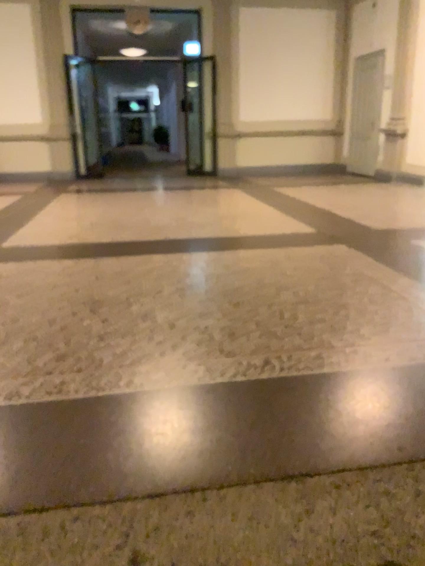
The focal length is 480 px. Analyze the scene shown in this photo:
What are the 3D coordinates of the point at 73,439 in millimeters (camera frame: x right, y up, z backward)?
(-423, -499, -1468)

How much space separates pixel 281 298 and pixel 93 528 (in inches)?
66.7

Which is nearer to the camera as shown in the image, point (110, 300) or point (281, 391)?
point (281, 391)

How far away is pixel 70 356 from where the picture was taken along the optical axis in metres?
2.03

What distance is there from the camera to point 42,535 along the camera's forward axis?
112 centimetres

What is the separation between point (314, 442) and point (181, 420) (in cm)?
42

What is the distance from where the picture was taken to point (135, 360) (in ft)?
6.49

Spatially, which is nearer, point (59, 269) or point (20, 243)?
point (59, 269)

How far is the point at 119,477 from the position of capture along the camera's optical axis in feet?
4.27

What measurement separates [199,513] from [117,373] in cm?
80

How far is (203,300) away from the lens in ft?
8.60

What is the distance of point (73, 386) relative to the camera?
5.85 feet

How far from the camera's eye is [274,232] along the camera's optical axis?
13.8 ft

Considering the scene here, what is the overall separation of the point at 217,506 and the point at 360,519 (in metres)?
0.35

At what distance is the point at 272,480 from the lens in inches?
50.8

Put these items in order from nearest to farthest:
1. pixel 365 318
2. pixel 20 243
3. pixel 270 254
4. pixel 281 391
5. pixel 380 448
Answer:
pixel 380 448 → pixel 281 391 → pixel 365 318 → pixel 270 254 → pixel 20 243

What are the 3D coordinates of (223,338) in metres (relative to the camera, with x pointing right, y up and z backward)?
(0.05, -0.28, -2.16)

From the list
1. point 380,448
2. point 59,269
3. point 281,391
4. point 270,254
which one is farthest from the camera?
point 270,254

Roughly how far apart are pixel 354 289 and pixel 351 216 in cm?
216

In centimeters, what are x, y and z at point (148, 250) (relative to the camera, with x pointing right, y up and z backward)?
(-49, 21, -370)

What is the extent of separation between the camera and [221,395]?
5.55ft

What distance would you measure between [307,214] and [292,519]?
4.01 m

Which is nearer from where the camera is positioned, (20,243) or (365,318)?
(365,318)
